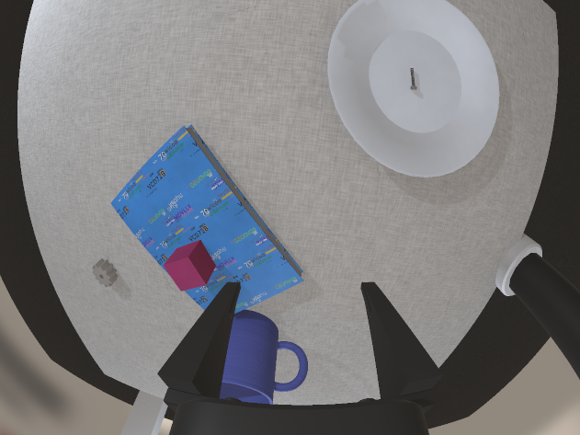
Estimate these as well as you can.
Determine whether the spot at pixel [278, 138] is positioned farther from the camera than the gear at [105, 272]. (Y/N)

N

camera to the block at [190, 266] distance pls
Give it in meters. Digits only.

0.198

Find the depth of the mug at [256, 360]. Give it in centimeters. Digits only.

22.0

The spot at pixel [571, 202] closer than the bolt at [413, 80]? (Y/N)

N

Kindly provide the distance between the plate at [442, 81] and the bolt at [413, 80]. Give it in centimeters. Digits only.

3.4

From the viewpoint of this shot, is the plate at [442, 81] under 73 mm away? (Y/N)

N

